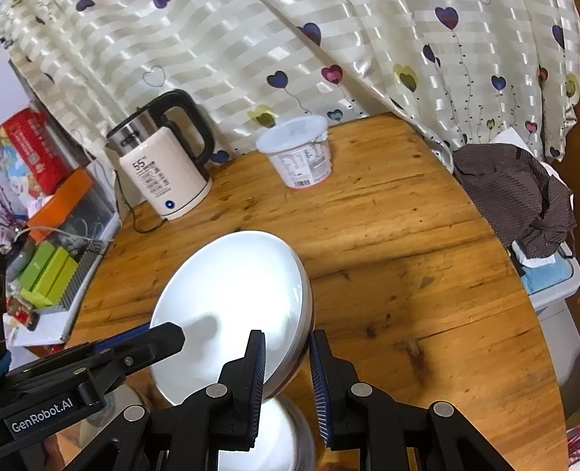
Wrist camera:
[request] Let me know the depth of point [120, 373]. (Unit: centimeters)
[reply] 10.3 centimeters
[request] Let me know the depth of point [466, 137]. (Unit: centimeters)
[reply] 63.5 centimeters
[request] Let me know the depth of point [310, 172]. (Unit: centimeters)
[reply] 41.1 centimeters
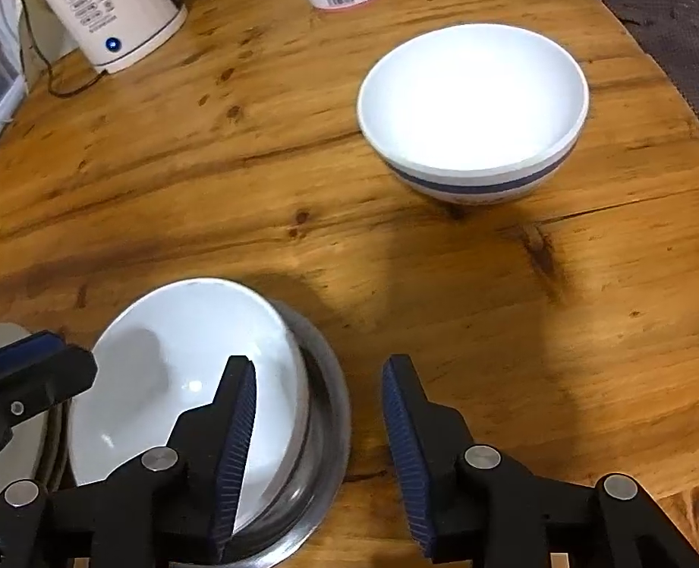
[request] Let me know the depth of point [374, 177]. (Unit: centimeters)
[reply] 27.1 centimeters
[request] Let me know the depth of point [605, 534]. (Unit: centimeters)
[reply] 5.8 centimeters
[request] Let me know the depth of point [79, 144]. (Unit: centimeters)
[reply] 41.5 centimeters
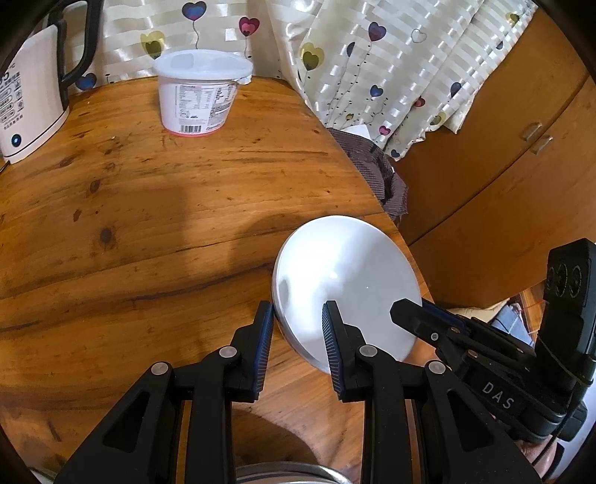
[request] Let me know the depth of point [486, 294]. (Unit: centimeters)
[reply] 65.1 centimeters
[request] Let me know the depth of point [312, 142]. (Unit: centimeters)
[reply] 31.1 centimeters
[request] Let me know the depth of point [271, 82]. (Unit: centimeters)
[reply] 38.6 centimeters
